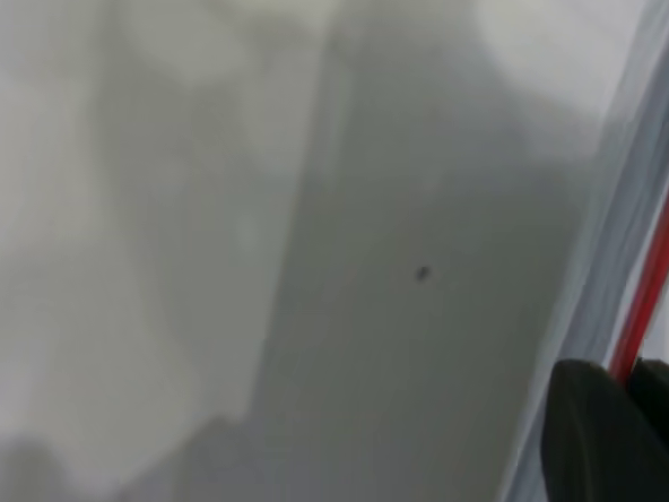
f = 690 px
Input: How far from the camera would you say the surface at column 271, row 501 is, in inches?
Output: approximately 8.5 in
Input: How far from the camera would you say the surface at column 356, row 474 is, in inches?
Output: approximately 9.2 in
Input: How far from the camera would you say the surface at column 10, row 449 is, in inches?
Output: approximately 7.2 in
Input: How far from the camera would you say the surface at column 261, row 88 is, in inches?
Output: approximately 9.9 in
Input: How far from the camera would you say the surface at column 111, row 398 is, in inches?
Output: approximately 7.8 in
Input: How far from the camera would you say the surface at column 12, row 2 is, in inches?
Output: approximately 8.5 in
